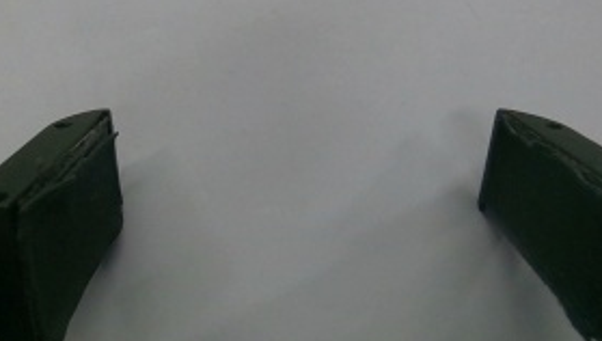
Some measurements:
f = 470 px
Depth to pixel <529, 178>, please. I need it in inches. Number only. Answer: 3.2
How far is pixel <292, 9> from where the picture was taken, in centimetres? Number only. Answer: 12.7
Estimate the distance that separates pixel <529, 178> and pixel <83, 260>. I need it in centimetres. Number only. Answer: 7.7
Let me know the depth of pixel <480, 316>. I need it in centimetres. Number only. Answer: 9.9
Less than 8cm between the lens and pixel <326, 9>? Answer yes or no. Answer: no
